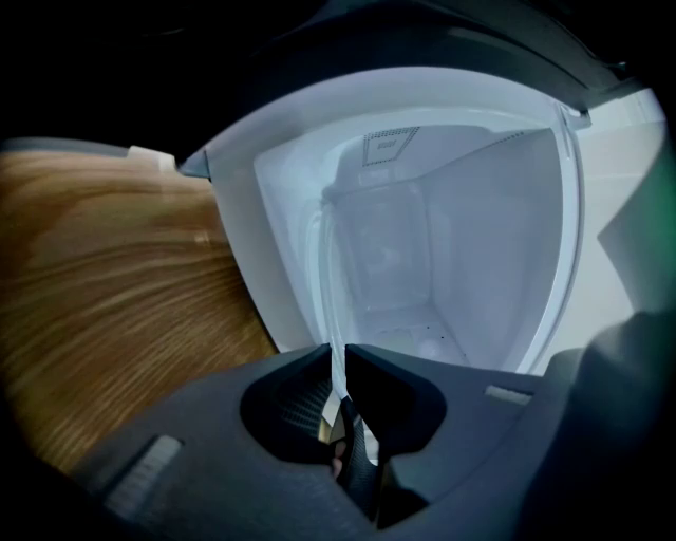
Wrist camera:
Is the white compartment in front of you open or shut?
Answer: It is open, with its inside in view.
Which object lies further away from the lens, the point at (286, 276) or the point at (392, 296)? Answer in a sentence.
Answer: It's the point at (392, 296).
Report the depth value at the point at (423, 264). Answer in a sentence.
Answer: The camera is 0.309 m from the point at (423, 264).
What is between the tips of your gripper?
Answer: A thin, pale edge or strip
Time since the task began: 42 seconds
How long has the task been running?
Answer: The task has been running for 42 seconds.
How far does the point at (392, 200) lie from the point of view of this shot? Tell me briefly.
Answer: Estimated at 0.279 m.
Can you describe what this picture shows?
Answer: Dark gripper jaws are in front of an open white, box-like compartment, with a wood-grain surface to the left.
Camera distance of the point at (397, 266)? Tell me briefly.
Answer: 0.318 m or so.
